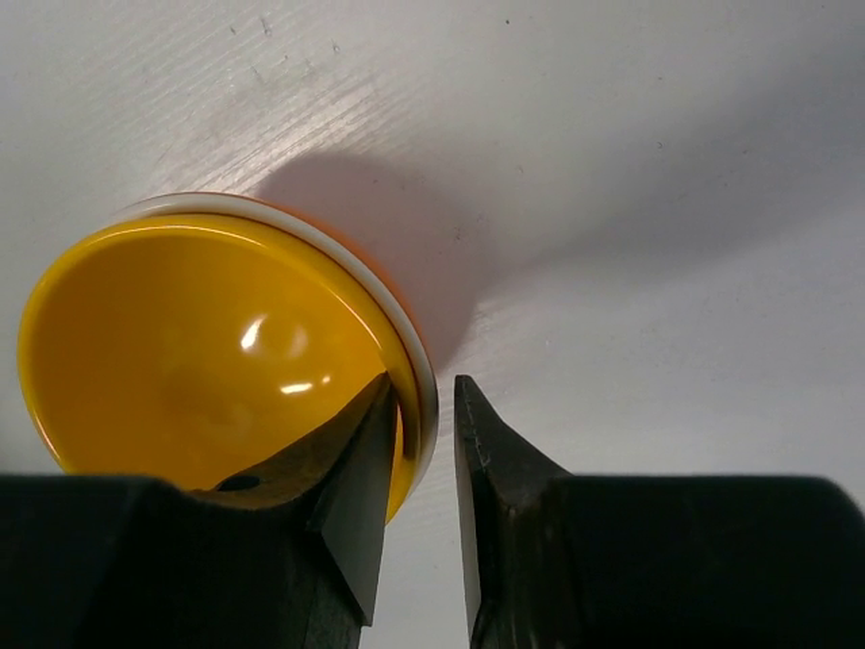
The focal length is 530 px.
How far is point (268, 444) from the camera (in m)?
0.186
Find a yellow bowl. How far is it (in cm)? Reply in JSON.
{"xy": [193, 337], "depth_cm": 17.2}
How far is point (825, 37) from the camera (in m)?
0.142
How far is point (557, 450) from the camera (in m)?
0.210
